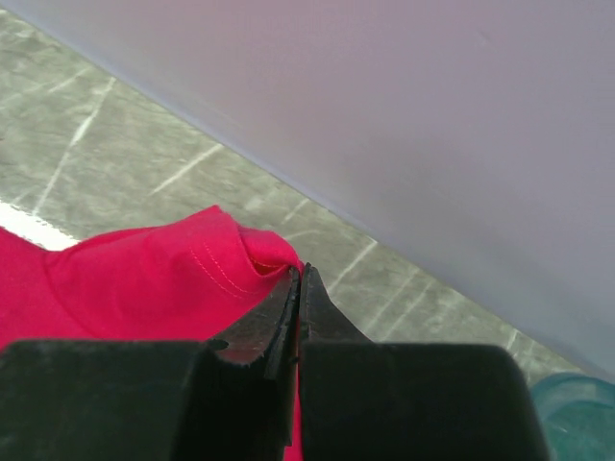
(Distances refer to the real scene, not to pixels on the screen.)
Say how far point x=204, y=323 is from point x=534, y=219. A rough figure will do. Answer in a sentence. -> The Euclidean distance from point x=204, y=323 to point x=534, y=219 measures 19 centimetres.
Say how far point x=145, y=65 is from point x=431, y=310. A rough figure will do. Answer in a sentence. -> The Euclidean distance from point x=145, y=65 to point x=431, y=310 measures 30 centimetres.
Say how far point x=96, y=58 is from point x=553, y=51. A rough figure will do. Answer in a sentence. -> The Euclidean distance from point x=96, y=58 to point x=553, y=51 measures 30 centimetres.
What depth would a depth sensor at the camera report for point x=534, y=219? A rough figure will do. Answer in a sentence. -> The distance between the lens and point x=534, y=219 is 21 centimetres.
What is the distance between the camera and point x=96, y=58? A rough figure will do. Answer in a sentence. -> The depth of point x=96, y=58 is 28 centimetres.
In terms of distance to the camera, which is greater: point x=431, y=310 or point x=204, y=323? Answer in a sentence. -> Checking point x=431, y=310 against point x=204, y=323, the farther from the camera turns out to be point x=431, y=310.
